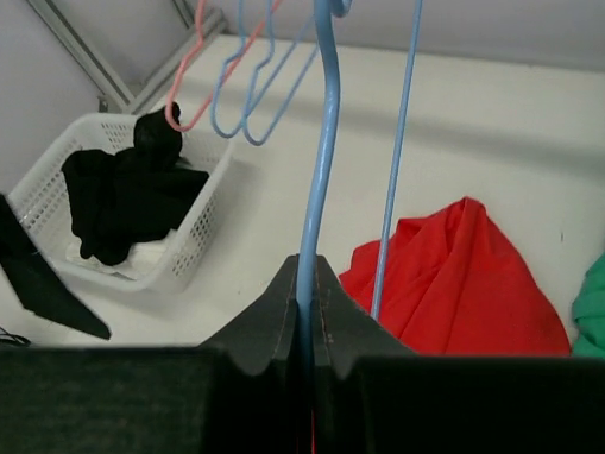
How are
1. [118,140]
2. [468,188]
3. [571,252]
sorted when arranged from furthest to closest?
1. [118,140]
2. [468,188]
3. [571,252]

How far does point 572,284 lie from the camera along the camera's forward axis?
19.71 inches

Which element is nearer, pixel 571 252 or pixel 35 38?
pixel 571 252

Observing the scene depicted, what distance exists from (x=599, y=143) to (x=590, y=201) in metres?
0.10

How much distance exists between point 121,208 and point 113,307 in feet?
0.52

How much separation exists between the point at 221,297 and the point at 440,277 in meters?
0.29

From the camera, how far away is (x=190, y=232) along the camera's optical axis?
1.905ft

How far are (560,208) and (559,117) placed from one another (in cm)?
15.6

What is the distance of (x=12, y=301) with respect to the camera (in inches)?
29.12

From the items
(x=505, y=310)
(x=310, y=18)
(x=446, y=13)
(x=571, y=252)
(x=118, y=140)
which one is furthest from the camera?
(x=310, y=18)

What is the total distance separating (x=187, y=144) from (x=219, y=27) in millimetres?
434

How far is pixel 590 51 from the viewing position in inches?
26.09

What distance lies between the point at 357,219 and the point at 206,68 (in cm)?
53.2

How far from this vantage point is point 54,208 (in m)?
0.77

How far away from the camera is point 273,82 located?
0.86m

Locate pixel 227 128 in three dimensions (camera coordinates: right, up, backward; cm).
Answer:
(-13.3, 17.5, -82.4)

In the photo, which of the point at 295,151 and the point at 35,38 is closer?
the point at 295,151

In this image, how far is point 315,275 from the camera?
12.3cm

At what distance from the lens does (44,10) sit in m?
0.71

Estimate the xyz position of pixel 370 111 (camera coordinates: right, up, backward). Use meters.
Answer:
(0.110, 0.188, -0.743)

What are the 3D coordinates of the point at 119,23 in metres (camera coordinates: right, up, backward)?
(-0.370, 0.412, -0.922)

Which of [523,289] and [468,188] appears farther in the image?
[468,188]

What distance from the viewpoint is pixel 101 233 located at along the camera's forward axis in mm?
603
